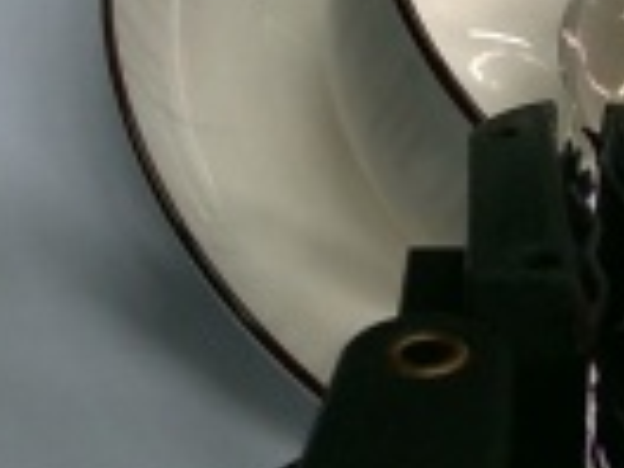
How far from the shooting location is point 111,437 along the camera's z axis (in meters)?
0.172

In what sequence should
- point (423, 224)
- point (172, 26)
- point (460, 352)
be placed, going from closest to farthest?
point (460, 352)
point (423, 224)
point (172, 26)

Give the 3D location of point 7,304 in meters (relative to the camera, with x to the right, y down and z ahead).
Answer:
(-0.048, 0.011, 0.178)

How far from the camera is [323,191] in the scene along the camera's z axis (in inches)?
7.80

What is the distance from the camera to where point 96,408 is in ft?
0.568

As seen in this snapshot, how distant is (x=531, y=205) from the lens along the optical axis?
0.090 m

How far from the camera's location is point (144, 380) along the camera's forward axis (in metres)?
0.179

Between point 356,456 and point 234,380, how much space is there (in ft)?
0.404

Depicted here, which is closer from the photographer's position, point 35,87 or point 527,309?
point 527,309

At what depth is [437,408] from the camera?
67mm

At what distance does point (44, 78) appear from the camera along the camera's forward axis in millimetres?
202

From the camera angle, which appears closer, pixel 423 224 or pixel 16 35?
pixel 423 224

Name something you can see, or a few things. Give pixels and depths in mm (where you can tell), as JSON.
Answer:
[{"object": "spoon", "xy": [607, 40]}, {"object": "saucer", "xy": [238, 92], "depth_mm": 201}]

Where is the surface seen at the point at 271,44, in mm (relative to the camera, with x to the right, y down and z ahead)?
(-8, -39, 211)

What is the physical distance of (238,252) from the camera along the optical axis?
6.95 inches

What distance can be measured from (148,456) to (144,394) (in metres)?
0.011

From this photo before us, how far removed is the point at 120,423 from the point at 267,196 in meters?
0.047
